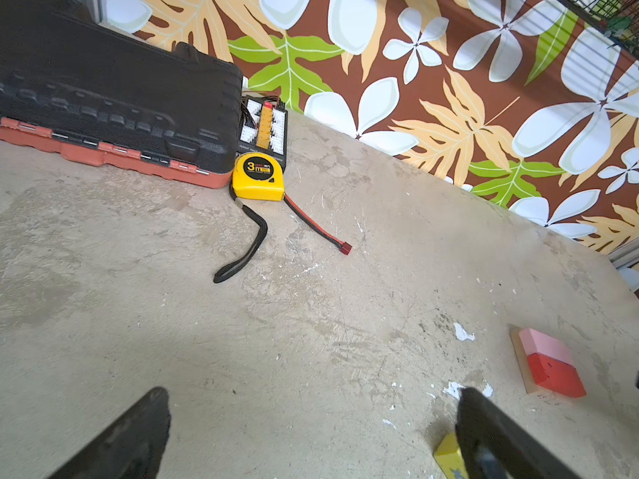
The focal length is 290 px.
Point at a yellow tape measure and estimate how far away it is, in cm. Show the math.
Location: (258, 174)
Endpoints: (257, 199), (260, 153)
Size in pixels = sqrt((260 - 257)^2 + (199 - 153)^2) = 46 px
Real size: about 5.5 cm
Depth = focal length * real size / size in pixels = 290 * 5.5 / 46 = 34.7 cm
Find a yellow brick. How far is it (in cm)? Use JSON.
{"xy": [446, 455], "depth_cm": 23.7}
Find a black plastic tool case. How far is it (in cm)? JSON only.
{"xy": [7, 53], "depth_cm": 24.5}
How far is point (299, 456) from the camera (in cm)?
21.0
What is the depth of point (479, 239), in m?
0.500
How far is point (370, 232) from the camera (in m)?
0.395
